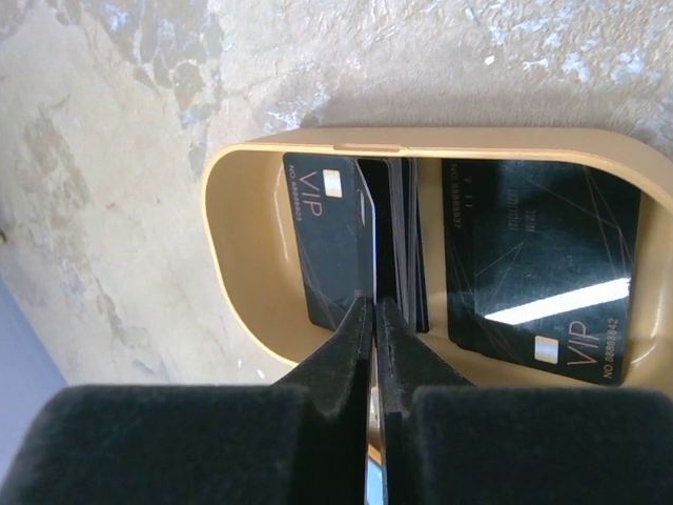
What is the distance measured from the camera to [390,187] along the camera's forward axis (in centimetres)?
16.9

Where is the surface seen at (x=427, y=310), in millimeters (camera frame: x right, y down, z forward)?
(41, 26, 199)

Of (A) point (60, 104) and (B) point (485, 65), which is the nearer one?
(B) point (485, 65)

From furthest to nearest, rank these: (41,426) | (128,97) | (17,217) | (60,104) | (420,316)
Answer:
1. (17,217)
2. (60,104)
3. (128,97)
4. (420,316)
5. (41,426)

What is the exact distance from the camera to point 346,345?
0.332ft

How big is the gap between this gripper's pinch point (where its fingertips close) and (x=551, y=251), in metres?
0.06

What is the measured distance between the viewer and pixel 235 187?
20.9cm

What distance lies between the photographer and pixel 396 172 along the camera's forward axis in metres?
0.17

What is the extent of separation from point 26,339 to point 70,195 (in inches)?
16.55

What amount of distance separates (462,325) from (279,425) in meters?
0.17

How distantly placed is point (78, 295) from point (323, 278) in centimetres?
38.4

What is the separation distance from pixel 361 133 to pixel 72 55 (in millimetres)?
250

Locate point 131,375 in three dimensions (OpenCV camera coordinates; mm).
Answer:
(-211, 127, 491)

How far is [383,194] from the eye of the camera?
16.9 centimetres

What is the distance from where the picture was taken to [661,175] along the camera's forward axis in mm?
104

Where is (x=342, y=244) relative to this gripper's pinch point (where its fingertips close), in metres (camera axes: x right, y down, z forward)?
(-0.010, -0.021, 0.046)

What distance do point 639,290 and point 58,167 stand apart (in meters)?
0.42

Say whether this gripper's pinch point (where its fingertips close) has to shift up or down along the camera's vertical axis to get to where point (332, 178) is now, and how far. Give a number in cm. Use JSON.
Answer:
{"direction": "up", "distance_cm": 4.7}

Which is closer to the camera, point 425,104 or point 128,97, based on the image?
point 425,104

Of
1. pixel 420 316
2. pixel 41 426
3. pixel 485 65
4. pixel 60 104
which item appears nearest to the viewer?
pixel 41 426

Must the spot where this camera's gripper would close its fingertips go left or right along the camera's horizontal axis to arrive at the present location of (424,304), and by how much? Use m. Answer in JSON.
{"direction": "right", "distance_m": 0.026}

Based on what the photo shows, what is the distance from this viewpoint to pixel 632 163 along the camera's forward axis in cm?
10.2

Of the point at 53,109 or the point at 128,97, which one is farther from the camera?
the point at 53,109

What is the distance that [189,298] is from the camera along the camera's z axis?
346 millimetres

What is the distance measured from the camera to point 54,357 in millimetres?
652

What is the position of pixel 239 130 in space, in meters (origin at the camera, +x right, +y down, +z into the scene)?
(-0.049, -0.062, 0.240)

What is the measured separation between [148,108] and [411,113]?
7.10 inches
